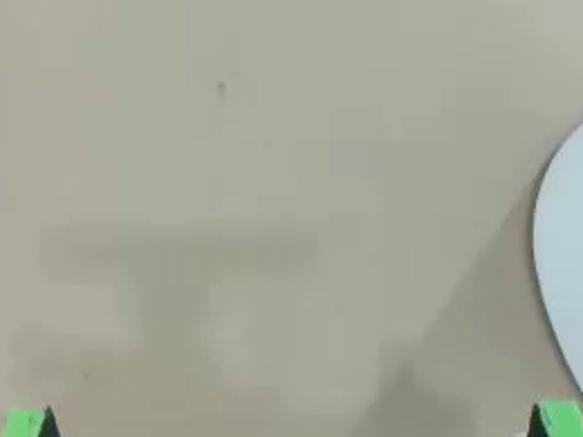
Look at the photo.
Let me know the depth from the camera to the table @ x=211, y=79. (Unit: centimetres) ~25.5 centimetres
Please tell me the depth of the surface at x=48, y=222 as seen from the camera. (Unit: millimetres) ~243 millimetres
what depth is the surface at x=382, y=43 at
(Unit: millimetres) ~265 millimetres
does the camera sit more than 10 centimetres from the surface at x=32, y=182 yep
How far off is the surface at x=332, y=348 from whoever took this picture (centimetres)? ~25.2 centimetres
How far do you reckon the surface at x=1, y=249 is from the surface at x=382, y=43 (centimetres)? ~13.8 centimetres
